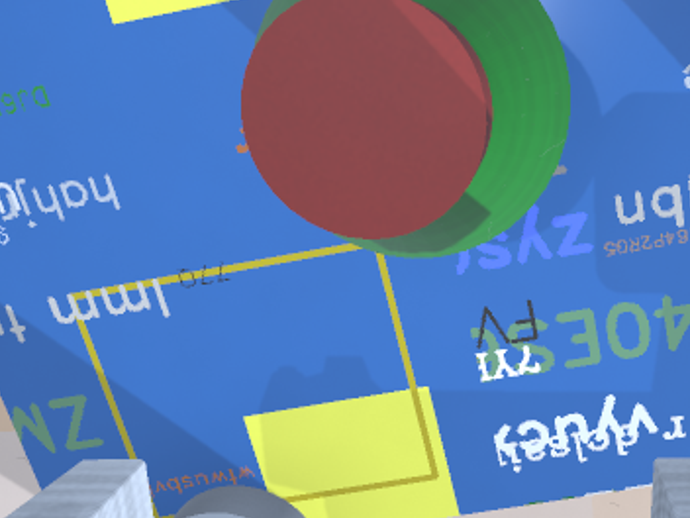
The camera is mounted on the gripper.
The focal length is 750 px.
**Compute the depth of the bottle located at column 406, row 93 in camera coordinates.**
0.092 meters

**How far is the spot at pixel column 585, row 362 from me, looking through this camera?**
0.209 meters

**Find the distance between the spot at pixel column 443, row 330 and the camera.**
0.218 meters

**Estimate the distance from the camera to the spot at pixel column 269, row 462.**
0.243 meters

